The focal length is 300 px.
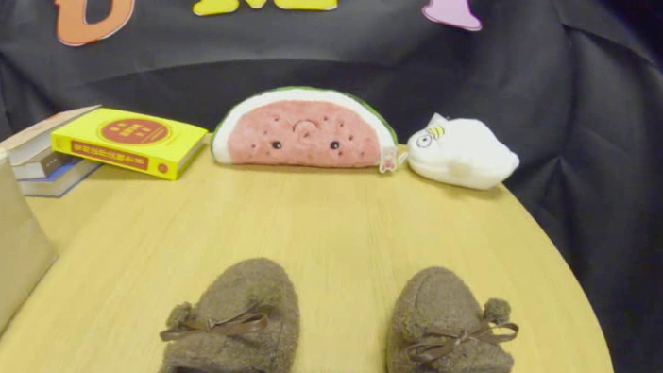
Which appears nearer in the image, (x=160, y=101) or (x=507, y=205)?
(x=507, y=205)

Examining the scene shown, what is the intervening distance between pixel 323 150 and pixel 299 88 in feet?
0.429

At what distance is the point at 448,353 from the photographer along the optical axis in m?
0.145

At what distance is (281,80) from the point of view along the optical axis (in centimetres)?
73.1

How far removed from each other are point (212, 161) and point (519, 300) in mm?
543

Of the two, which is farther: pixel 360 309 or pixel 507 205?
pixel 507 205

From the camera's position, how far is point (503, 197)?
0.539m

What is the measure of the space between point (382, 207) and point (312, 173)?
5.86 inches

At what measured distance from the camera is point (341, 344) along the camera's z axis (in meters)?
0.204

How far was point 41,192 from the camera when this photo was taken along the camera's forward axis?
1.210 feet

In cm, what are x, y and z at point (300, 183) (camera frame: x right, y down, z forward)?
(-4.7, -0.5, 46.8)

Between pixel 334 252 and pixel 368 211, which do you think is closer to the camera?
pixel 334 252

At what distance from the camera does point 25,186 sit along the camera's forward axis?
1.190 ft

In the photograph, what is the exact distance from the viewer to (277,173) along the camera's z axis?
501 mm

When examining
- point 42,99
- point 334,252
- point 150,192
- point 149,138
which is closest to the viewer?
point 334,252

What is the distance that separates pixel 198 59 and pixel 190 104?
15.0 centimetres

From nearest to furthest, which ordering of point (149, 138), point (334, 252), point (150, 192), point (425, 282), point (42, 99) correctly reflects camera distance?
point (425, 282) < point (334, 252) < point (150, 192) < point (149, 138) < point (42, 99)

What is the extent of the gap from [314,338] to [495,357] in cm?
13.8

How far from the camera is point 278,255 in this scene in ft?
0.983

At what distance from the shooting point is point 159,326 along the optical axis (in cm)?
19.1

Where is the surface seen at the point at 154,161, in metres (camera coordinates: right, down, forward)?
(-0.277, -0.059, 0.430)

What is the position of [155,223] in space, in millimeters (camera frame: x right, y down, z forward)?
(-217, 45, 331)

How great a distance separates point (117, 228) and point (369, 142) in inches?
15.86
